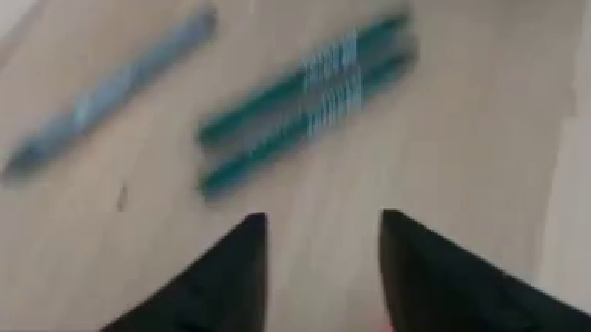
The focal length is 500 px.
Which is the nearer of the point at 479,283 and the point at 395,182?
the point at 479,283

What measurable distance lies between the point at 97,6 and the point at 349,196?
4.60 inches

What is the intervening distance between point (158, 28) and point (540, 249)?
0.14 meters

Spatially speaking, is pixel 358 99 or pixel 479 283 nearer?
pixel 479 283

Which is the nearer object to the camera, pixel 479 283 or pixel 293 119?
pixel 479 283

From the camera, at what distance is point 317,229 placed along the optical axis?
0.15 meters

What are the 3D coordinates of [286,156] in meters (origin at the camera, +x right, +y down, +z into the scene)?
(-0.003, -0.003, 0.158)

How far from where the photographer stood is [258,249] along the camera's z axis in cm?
8.5

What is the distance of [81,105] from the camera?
0.16m

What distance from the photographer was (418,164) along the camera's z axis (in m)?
0.16

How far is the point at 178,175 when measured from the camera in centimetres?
15.5

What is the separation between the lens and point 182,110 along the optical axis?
16.4 centimetres

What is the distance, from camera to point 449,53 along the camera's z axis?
0.17m

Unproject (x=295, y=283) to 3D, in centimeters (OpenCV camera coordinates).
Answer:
(0.0, 3.3, 14.2)

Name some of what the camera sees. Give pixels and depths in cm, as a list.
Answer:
- grey pen (110, 90): 16.5 cm

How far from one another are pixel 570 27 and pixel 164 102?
0.14m

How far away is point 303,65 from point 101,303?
98 mm

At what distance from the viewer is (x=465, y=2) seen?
0.599 feet
